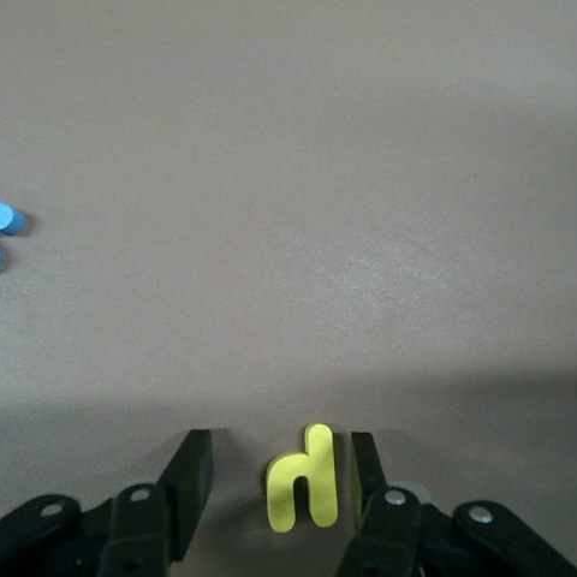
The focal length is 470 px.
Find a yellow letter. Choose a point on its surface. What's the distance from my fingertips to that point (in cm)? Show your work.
Where the fingertips would meet: at (279, 469), depth ≈ 16.4 cm
Yellow letter: at (314, 463), depth ≈ 15.5 cm
Forward = object depth − fingertip depth = 15.5 − 16.4 = -0.9 cm
Right of the fingertips ≈ 1.2 cm
Down from the fingertips ≈ -0.6 cm
Distance = √(forward² + right² + down²) = √((-0.9)² + 1.2² + (-0.6)²) = 1.6 cm
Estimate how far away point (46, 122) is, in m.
0.166
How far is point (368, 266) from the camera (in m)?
0.176
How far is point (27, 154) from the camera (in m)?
0.163
